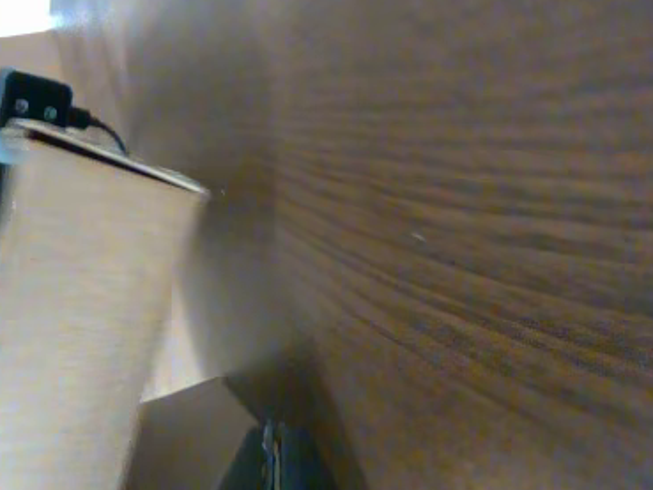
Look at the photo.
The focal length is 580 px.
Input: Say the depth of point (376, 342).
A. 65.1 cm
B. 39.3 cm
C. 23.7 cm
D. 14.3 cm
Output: D
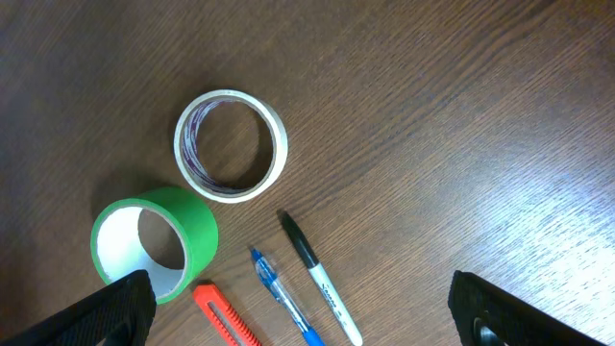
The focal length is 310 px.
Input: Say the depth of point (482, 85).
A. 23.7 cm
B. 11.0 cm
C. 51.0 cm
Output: A
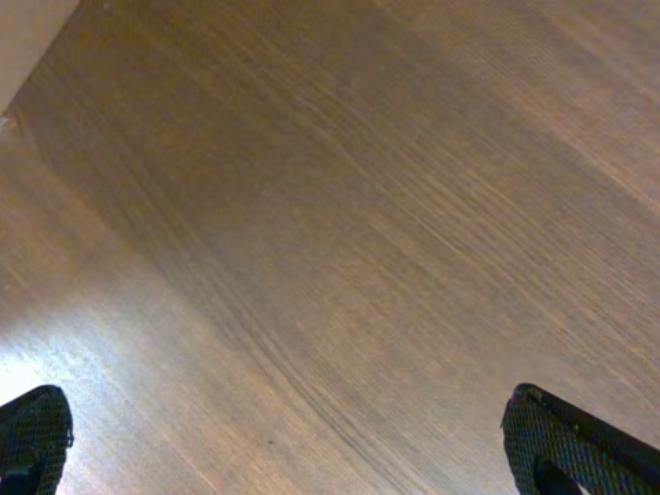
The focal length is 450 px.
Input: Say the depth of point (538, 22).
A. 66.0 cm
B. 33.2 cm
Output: B
